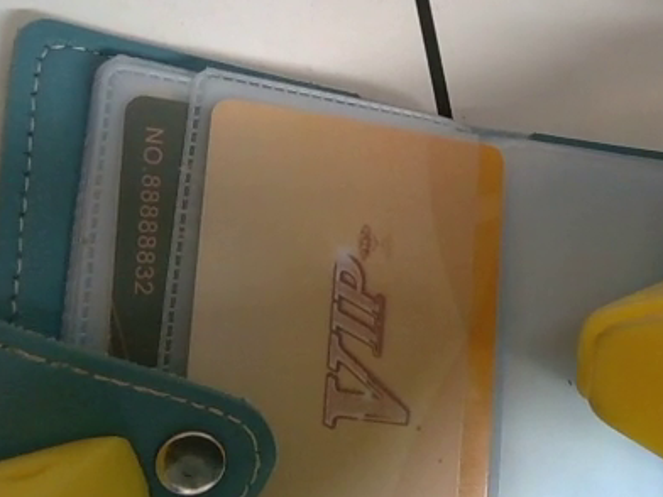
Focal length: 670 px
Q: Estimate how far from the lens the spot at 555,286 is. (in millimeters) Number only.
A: 132
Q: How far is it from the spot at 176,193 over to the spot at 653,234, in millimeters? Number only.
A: 102
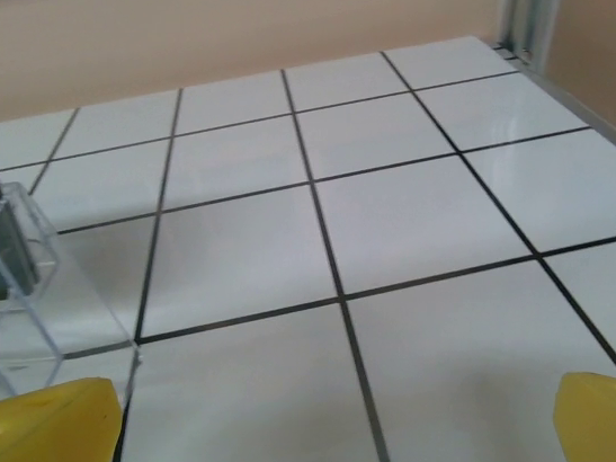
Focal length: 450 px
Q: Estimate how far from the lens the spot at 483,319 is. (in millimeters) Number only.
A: 193
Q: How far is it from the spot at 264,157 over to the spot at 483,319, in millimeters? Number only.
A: 191
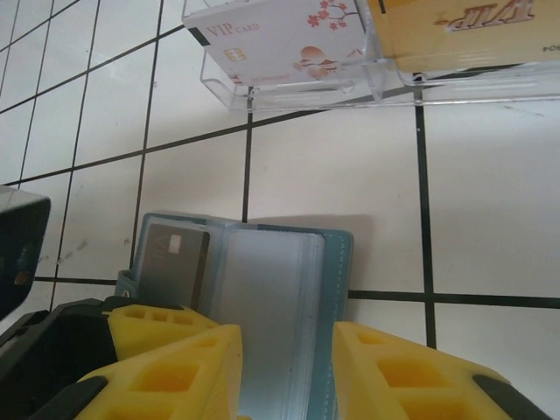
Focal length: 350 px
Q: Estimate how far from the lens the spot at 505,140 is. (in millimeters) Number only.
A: 143
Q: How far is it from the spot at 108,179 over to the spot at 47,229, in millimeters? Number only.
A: 92
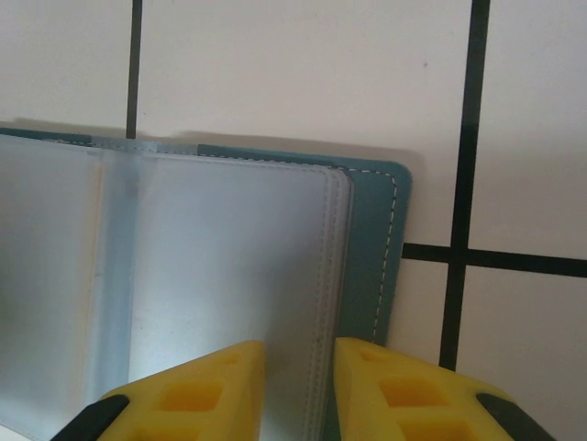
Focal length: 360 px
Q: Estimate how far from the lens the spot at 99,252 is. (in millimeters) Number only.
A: 104
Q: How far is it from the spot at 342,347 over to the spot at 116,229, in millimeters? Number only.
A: 70
